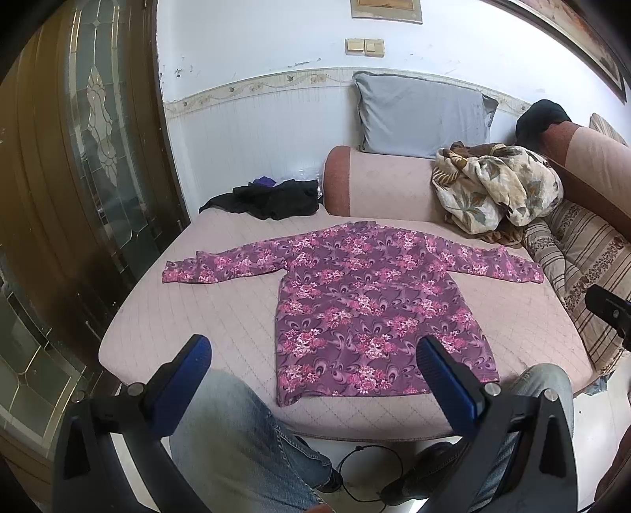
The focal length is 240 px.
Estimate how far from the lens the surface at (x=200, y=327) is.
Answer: 0.479 m.
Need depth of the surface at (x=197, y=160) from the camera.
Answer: 1.162 m.
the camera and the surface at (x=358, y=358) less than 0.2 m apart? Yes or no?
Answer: No.
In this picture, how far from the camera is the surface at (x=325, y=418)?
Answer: 0.338 m.
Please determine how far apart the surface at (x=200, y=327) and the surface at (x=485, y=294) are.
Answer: 0.695 m.
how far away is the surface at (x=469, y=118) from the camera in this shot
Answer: 0.736 m.
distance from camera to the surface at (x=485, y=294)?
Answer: 0.509 m.
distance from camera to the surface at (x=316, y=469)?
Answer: 0.352 m.
